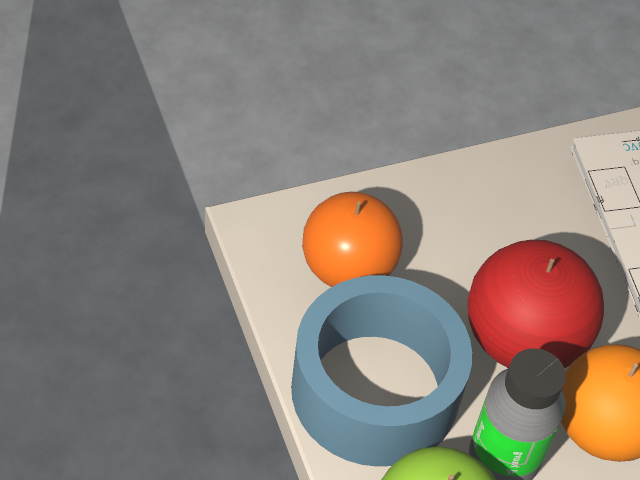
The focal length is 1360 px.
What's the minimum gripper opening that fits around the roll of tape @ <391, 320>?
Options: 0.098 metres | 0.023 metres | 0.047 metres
0.098 metres
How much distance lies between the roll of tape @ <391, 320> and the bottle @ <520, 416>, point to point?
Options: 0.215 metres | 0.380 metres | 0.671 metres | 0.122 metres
0.122 metres
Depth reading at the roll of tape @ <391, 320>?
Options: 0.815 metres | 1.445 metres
0.815 metres
